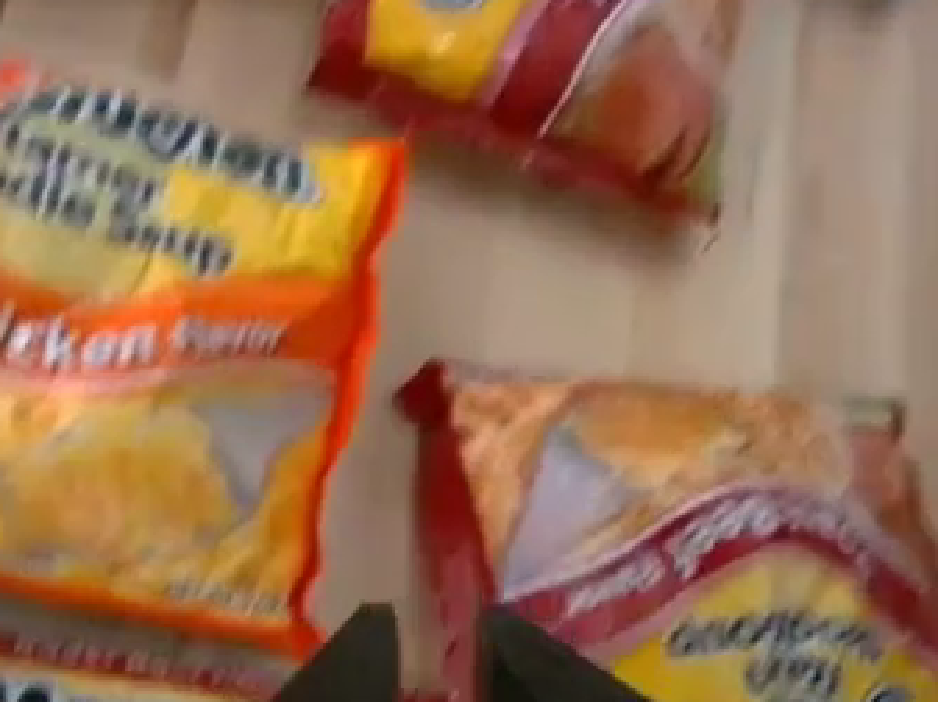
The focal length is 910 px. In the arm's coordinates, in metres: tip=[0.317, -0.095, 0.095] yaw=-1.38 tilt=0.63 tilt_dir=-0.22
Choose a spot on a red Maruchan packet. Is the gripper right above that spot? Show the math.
Red Maruchan packet: at (691, 522)
Spot straight below the gripper: (281, 663)
Offset right in the image ≈ 0.084 m
Offset up in the image ≈ 0.030 m
Image right, in the arm's axes = (cos(yaw), sin(yaw)) = (cos(-1.38), sin(-1.38)) = (0.190, -0.982)
Image up, in the arm's axes = (-sin(yaw), cos(yaw)) = (0.982, 0.190)
Move = offset right × image right + offset up × image up = 0.084 × (0.190, -0.982) + 0.030 × (0.982, 0.190) = (0.045, -0.077) m
New position = tip + move = (0.317, -0.095) + (0.045, -0.077) = (0.362, -0.172) m
Length of the move = √(0.045² + (-0.077)²) = 0.089 m
Lined up (within 0.02 m)? 0.089 ≥ 0.02, so no
